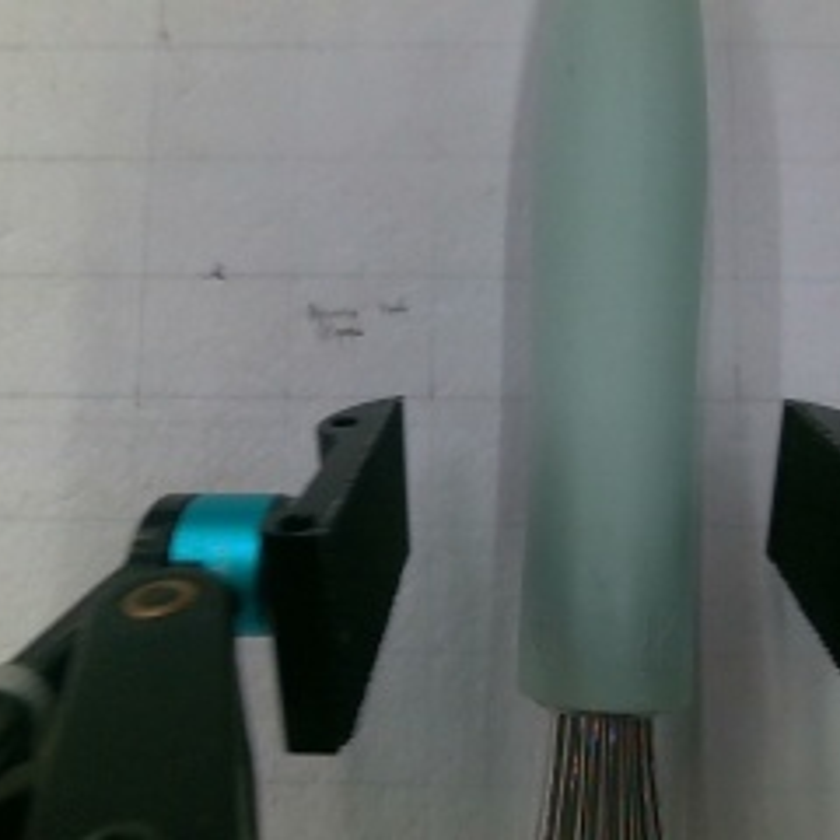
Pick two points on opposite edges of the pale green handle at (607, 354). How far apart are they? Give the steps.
Actual size ≈ 2.2 cm
Opposite edges: (532, 353), (693, 357)
Size in pixels = √((693 - 532)² + (357 - 353)²) = 161 px
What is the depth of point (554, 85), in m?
0.109
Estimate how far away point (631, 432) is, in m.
0.098
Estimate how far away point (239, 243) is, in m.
0.123
